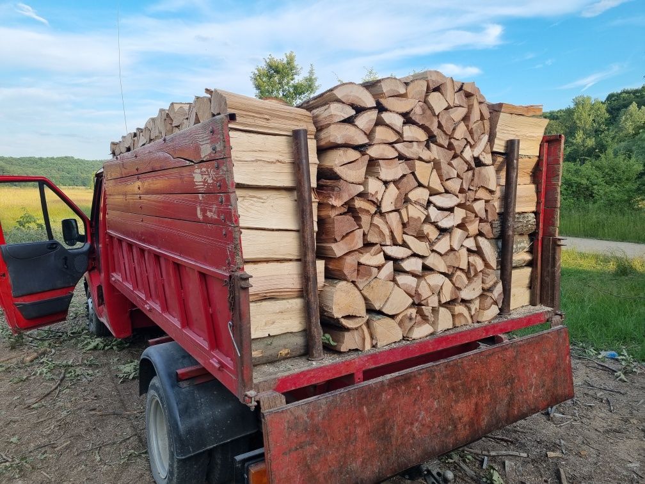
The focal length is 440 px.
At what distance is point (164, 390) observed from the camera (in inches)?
95.2

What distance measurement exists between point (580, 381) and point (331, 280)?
317 cm

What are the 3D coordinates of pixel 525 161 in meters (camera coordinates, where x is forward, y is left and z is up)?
(3.01, -1.38, 0.55)

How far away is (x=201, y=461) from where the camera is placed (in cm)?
246

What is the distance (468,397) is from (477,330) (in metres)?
0.43

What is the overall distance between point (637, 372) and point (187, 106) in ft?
15.3

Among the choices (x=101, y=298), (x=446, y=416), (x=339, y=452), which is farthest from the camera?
(x=101, y=298)

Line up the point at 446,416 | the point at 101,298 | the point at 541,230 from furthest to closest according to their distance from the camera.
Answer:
the point at 101,298 → the point at 541,230 → the point at 446,416

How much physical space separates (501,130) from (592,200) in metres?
16.6

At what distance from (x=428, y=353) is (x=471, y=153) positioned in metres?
1.25

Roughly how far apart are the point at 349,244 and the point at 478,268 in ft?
3.26

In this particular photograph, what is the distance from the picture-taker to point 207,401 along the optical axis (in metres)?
2.36

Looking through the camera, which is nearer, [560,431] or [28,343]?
[560,431]

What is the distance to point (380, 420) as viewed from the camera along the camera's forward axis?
6.98 ft

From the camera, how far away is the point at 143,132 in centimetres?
357

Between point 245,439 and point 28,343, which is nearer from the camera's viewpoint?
point 245,439

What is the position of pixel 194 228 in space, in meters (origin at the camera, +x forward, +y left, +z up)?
(2.21, 0.64, 0.07)

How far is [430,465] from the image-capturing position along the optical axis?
2.89 meters

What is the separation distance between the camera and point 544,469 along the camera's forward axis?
2.88 m

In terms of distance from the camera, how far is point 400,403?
219cm

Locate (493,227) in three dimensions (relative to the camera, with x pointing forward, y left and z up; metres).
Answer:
(2.90, -1.13, 0.10)

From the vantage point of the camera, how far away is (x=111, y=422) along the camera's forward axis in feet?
12.3
